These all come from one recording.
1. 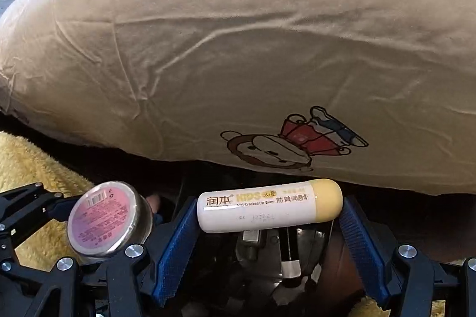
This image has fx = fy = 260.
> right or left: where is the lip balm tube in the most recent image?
Right.
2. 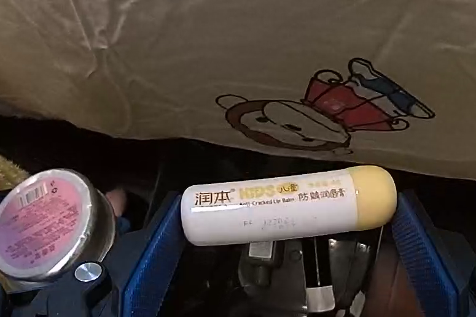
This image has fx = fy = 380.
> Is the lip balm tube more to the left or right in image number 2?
Right.
